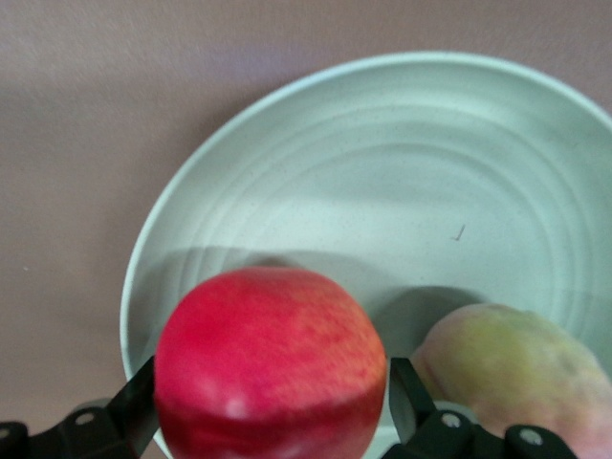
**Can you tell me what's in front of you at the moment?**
I see a pale green plate on a plain brownish surface. A round red fruit is between the black fingers of my gripper, and another fruit, yellowish green with a pink blush, is to its right.

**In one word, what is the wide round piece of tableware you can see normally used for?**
Serving

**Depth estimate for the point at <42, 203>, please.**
roughly 15.1 cm

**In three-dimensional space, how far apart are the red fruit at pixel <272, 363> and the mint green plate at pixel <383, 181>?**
roughly 8.5 cm

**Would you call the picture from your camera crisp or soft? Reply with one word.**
Soft

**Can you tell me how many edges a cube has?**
A cube has 12 edges.

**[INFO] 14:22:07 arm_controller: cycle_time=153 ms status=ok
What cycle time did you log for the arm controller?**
The logged cycle time was 153 ms.

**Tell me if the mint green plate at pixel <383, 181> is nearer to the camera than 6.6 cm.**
nope

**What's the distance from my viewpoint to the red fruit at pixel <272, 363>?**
roughly 10.8 cm

